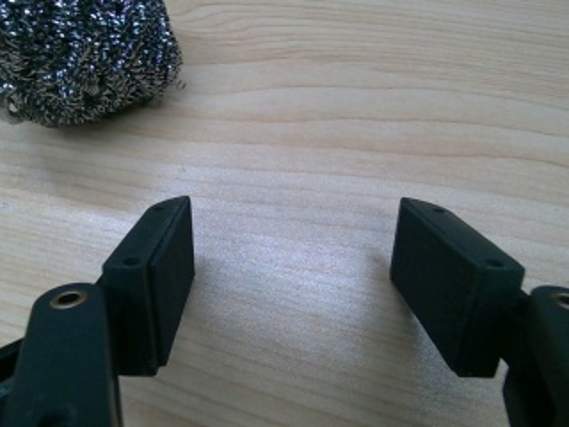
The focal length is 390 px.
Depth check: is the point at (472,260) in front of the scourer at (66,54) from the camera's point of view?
Yep
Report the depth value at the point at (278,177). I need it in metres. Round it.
About 0.13 m
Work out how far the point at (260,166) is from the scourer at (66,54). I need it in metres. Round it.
About 0.06 m
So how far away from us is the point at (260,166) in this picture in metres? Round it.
About 0.13 m
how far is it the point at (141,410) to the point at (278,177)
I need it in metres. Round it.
About 0.08 m
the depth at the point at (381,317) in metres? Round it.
About 0.10 m
